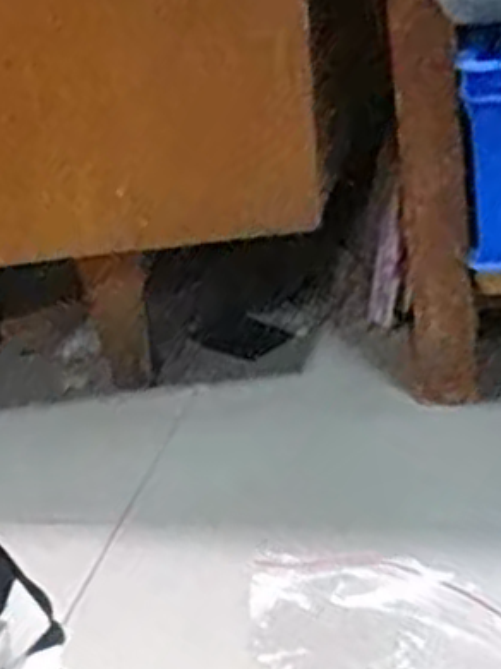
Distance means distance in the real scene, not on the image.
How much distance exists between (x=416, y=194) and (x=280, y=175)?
0.124 meters

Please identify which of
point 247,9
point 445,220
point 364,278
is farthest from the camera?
point 364,278

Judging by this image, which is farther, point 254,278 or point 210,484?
point 254,278

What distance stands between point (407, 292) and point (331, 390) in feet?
0.329

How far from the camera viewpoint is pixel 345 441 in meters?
0.913

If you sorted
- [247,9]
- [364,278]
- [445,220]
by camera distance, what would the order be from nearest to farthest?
[247,9] < [445,220] < [364,278]

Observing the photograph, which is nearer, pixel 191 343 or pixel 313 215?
pixel 313 215

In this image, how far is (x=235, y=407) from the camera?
0.967 m

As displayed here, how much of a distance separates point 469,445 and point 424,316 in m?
0.124

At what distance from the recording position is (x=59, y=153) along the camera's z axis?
2.889 ft

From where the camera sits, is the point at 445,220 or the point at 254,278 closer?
the point at 445,220

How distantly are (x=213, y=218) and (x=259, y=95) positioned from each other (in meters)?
0.094

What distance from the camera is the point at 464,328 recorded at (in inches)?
36.75

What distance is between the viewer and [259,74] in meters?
0.829

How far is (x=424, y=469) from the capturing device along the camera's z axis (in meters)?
0.884

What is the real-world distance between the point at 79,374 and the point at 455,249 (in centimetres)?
35.9

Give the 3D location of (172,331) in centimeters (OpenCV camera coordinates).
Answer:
(-6.9, -0.1, 104.4)

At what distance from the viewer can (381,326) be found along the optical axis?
1013mm

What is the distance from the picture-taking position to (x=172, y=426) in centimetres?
95.0

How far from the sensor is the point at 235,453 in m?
0.913

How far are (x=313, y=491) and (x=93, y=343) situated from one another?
288mm

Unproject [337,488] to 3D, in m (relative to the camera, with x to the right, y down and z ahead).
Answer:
(0.065, 0.115, 0.871)

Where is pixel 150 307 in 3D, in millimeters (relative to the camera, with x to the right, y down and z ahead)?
(-89, -22, 1047)
